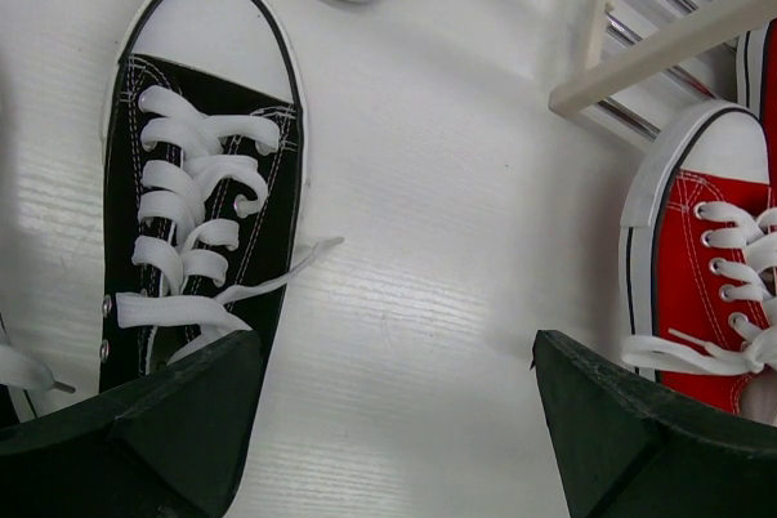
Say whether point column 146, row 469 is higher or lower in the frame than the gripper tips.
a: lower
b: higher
a: lower
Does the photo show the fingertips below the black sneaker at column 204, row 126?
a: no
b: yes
b: yes
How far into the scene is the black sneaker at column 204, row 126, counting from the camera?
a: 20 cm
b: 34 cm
a: 20 cm
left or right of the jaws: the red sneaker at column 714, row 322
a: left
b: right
b: right
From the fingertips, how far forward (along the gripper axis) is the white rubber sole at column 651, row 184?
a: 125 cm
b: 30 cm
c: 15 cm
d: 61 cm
c: 15 cm
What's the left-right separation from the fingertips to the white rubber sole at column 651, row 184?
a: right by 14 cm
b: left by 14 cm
a: right by 14 cm
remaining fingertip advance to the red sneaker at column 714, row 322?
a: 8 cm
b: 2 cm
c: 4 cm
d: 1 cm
a: 8 cm
